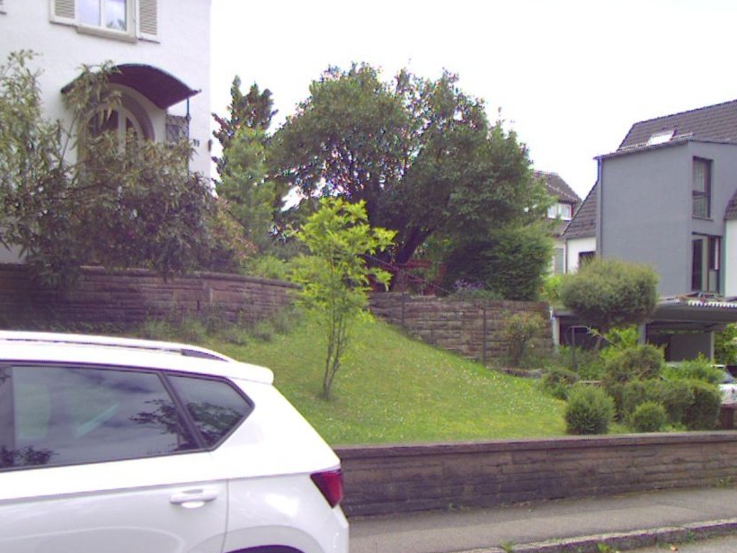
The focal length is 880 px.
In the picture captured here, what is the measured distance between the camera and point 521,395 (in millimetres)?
13291

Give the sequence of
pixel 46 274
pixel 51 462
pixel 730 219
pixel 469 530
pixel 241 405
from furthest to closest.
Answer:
pixel 730 219 > pixel 46 274 > pixel 469 530 > pixel 241 405 > pixel 51 462

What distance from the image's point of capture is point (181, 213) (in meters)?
10.7

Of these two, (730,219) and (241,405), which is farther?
(730,219)

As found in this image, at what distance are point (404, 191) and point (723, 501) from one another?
10.4 m

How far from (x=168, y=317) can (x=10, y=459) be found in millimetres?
9493

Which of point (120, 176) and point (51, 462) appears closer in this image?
point (51, 462)

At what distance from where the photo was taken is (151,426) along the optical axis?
3.45m

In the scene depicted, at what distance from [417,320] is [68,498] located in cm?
1388

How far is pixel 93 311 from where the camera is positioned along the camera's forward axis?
1159 centimetres

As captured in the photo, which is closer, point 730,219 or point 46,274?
point 46,274

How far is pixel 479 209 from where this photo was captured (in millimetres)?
18789

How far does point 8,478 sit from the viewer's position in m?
2.92

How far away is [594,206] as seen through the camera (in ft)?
133

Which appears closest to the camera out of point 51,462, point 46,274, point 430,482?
point 51,462

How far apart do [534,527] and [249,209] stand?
24651 millimetres

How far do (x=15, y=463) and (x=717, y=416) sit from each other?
11972 mm

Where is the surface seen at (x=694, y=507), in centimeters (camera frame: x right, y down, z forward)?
(325, 227, 948)

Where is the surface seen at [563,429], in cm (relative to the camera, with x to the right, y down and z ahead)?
(215, 166, 1032)

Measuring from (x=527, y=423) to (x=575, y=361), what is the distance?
5.80 m

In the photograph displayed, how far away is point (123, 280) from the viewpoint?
11950 mm

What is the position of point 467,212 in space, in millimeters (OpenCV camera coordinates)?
(1867, -1166, 18212)

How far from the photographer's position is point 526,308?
18.3m
